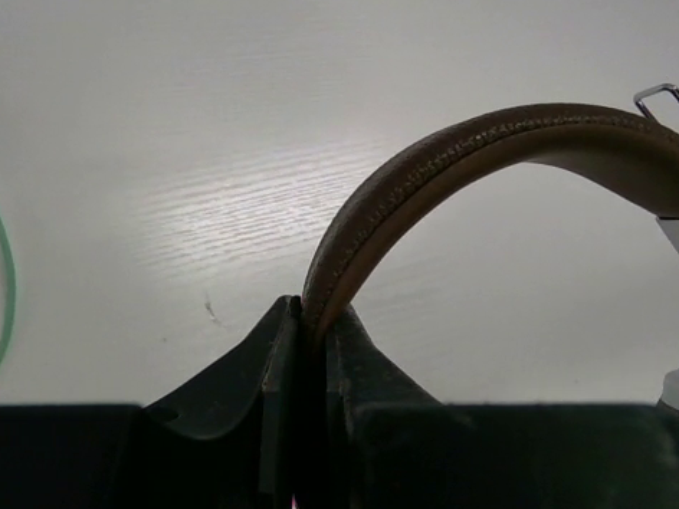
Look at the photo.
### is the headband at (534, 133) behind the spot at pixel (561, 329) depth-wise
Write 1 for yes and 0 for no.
0

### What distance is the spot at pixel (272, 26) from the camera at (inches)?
13.0

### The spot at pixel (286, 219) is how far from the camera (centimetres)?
30.2

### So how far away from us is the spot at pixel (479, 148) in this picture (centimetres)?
12.6

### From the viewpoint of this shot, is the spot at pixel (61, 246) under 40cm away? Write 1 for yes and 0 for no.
1

